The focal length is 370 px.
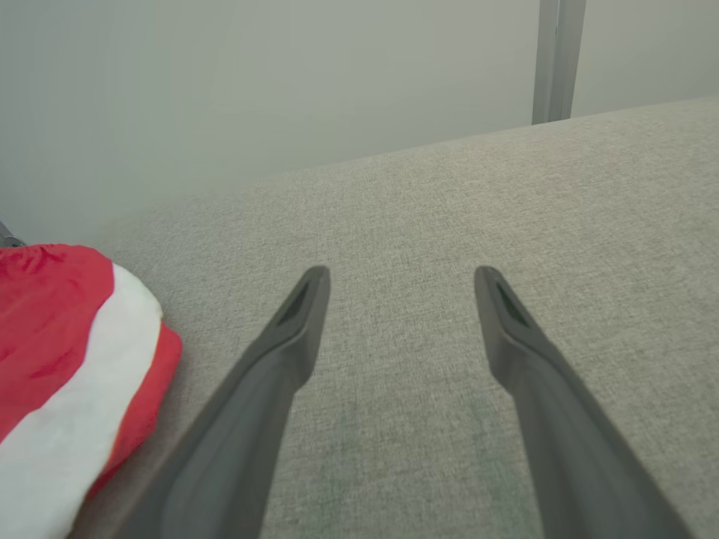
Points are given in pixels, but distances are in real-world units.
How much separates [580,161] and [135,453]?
292 millimetres

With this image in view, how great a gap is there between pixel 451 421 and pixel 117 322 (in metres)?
0.158

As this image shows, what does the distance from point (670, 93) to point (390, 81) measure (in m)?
0.502

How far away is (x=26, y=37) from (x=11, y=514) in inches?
25.57

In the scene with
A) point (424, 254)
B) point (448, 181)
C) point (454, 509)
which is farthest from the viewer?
point (448, 181)

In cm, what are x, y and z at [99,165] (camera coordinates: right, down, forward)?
(-42.5, -17.0, 60.8)

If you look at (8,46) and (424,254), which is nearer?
(424,254)

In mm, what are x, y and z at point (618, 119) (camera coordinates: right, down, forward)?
(225, -131, 296)

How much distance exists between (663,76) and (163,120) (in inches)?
32.78

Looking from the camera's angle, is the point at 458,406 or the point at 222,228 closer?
the point at 458,406

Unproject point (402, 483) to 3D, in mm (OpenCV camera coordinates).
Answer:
(13, 66, 114)

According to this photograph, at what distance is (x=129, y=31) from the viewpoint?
0.496 metres

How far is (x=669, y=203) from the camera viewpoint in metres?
0.181

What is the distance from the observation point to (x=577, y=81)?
1.873 ft

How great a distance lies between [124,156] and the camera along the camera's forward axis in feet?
1.974

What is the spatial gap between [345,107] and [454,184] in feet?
1.300

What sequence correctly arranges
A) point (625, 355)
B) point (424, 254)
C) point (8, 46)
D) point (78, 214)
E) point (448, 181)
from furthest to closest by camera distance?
point (78, 214) > point (8, 46) > point (448, 181) > point (424, 254) > point (625, 355)

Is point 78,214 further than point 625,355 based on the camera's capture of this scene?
Yes

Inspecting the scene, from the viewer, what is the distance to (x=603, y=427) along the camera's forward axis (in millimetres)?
58

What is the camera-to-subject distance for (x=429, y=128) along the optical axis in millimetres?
604

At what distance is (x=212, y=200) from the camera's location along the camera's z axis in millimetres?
321

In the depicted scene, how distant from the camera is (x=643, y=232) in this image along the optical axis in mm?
169

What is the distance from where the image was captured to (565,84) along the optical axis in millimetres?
572
